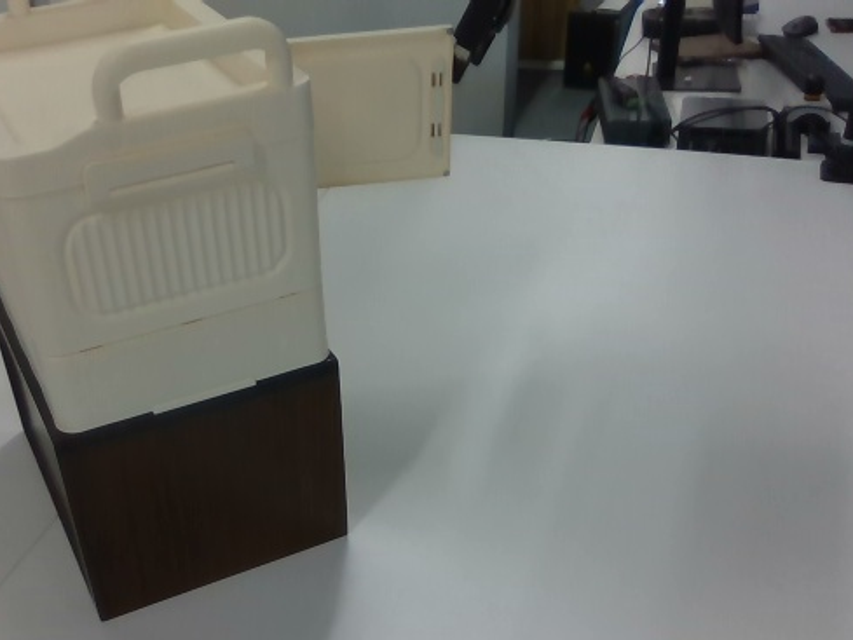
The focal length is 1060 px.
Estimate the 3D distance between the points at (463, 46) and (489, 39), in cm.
10.2
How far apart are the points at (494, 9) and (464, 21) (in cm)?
3.1
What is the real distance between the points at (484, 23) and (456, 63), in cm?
5.4
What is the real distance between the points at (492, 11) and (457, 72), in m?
0.073
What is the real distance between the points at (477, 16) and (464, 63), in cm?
5.6
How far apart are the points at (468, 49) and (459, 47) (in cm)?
0.9
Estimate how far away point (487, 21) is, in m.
1.034
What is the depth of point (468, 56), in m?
1.078
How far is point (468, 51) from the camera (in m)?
1.069
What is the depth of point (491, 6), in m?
1.028
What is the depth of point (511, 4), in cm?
106.6
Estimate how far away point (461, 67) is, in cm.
108.0
